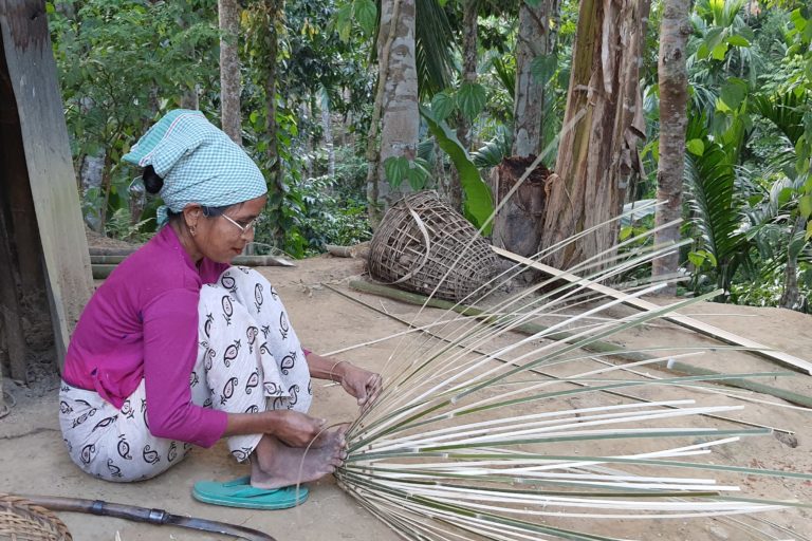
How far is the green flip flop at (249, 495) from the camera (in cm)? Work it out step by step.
Edges: (192, 487), (307, 499)
Real size ≈ 27.0 cm
Size in pixels = sqrt((307 - 192)^2 + (499 - 487)^2) = 116 px
Focal length ≈ 720 px
Depth = focal length * real size / size in pixels = 720 * 27.0 / 116 = 167.6 cm
